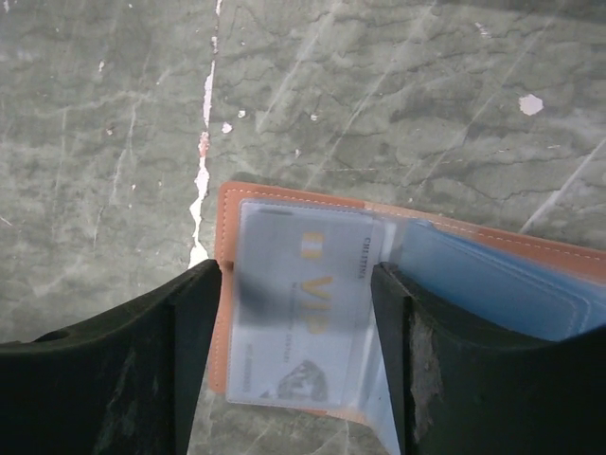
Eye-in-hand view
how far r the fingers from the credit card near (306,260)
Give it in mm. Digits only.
3
